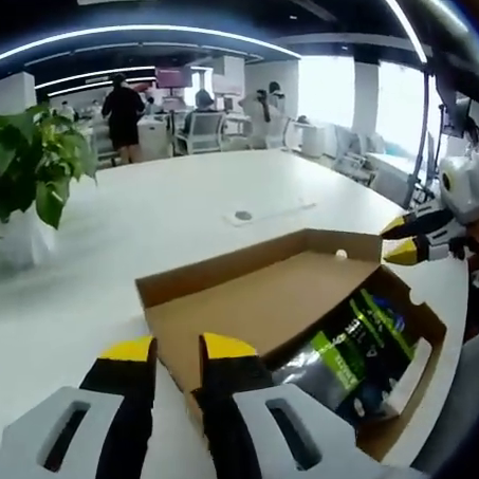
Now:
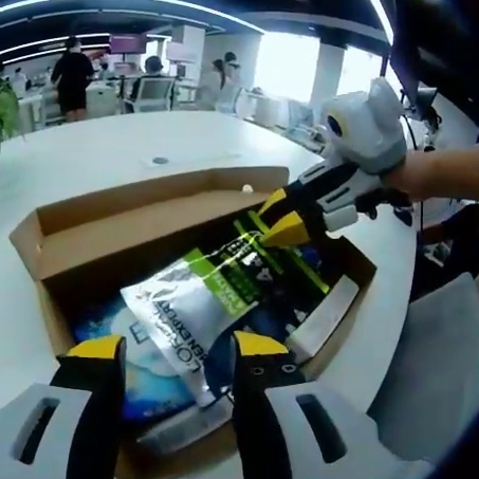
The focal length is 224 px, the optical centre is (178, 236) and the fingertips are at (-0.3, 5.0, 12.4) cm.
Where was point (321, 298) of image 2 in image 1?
[407, 364]
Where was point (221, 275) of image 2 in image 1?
[341, 356]
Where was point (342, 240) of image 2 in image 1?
[423, 306]
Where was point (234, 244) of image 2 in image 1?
[352, 326]
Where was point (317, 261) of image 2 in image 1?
[402, 325]
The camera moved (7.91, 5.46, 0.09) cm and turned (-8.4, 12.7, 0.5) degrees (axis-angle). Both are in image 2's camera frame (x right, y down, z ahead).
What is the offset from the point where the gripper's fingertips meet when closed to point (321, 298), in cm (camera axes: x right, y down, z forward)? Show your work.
Match in image 1: (407, 364)
Lens distortion: too large to triangulate
Estimated depth ≈ 17.3 cm
Right of the camera ≈ 13.5 cm
Down from the camera ≈ 5.8 cm
From the fingertips = (right, down, depth) − fingertips = (13.5, 5.8, 17.3) − (-0.3, 5.0, 12.4) = (13.8, 0.8, 4.9) cm
Would the fingertips close on that exact spot? no
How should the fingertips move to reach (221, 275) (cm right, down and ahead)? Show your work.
Match in image 1: (341, 356)
Lens distortion: too large to triangulate
Estimated depth ≈ 19.1 cm
Right of the camera ≈ 3.8 cm
Down from the camera ≈ 3.4 cm
From the fingertips = (right, down, depth) − fingertips = (3.8, 3.4, 19.1) − (-0.3, 5.0, 12.4) = (4.1, -1.6, 6.7) cm
Would the fingertips close on that exact spot? no
